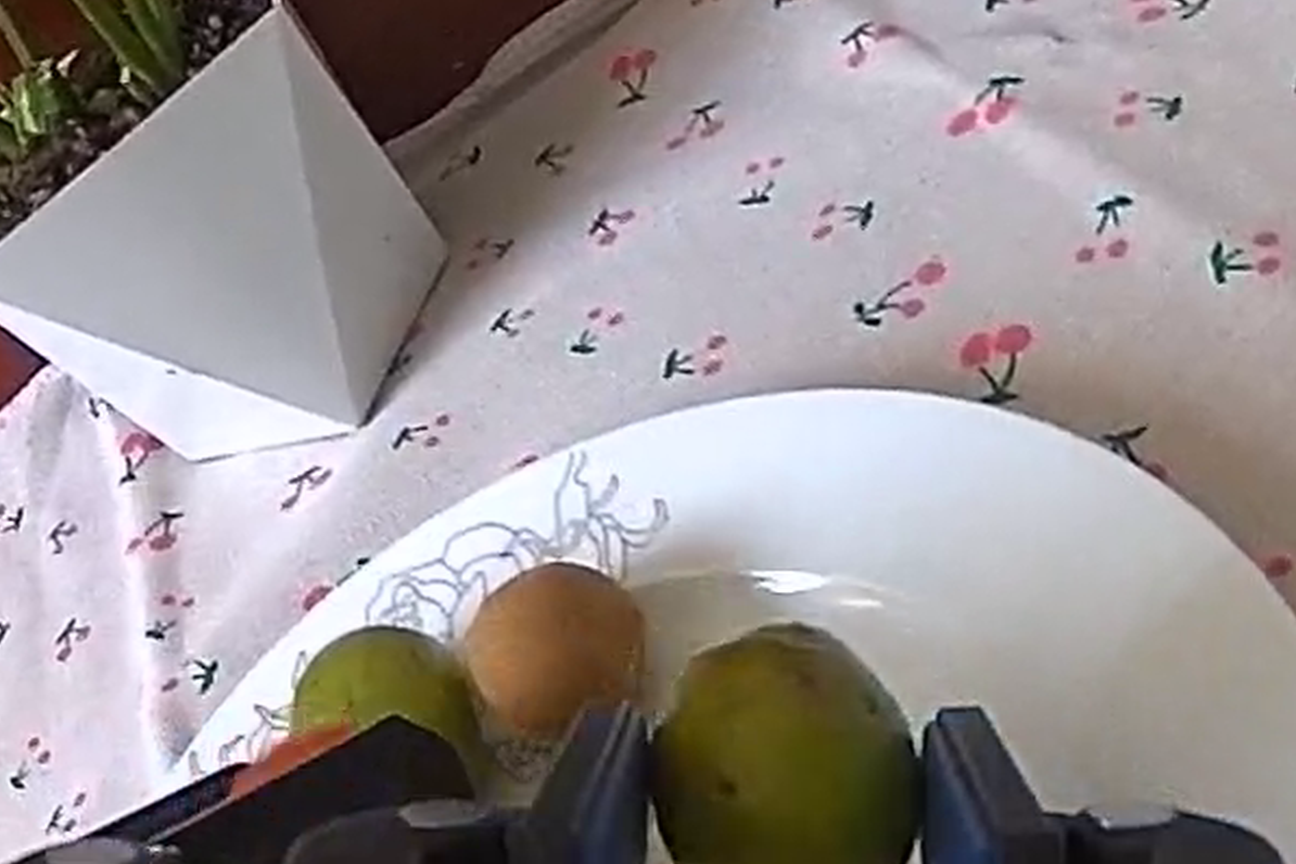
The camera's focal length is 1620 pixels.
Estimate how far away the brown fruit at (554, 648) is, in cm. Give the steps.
Real span ≈ 2.6 cm
Opposite edges: (476, 688), (637, 607)
Span in the image = √((637 − 476)² + (688 − 607)²) = 180 px
Distance from the camera = focal length × real span / span in the image = 1620 × 2.6 / 180 = 23.4 cm
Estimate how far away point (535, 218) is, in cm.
36.3
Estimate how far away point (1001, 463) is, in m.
0.225
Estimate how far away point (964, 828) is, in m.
0.110
